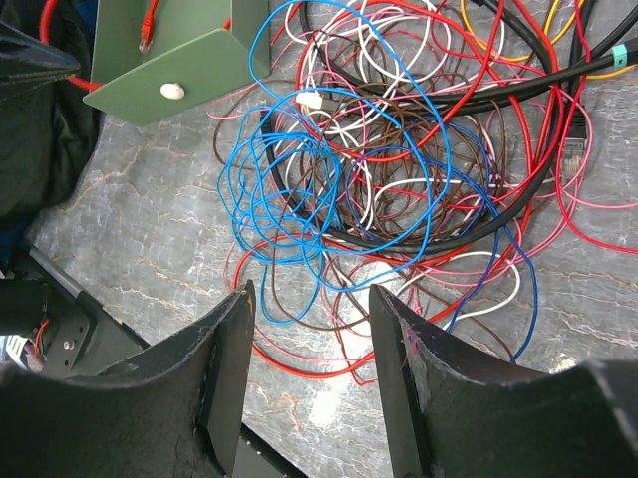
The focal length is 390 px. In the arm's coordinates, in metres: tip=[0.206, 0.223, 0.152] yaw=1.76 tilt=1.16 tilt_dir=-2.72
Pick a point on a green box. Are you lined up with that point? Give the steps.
Green box: at (197, 55)
Going straight down, the gripper lands at: (407, 310)
Gap right in the picture ≈ -0.149 m
Gap up in the picture ≈ 0.216 m
Picture right, in the arm's axes = (cos(yaw), sin(yaw)) = (cos(1.76), sin(1.76)) = (-0.188, 0.982)
Picture up, in the arm's axes = (-sin(yaw), cos(yaw)) = (-0.982, -0.188)
Move = gap right × picture right + gap up × picture up = -0.149 × (-0.188, 0.982) + 0.216 × (-0.982, -0.188) = (-0.184, -0.187) m
Goal = tip + move = (0.206, 0.223) + (-0.184, -0.187) = (0.022, 0.036) m
Distance to move = √((-0.184)² + (-0.187)²) = 0.262 m
Lined up (within 0.02 m)? 0.262 ≥ 0.02, so no
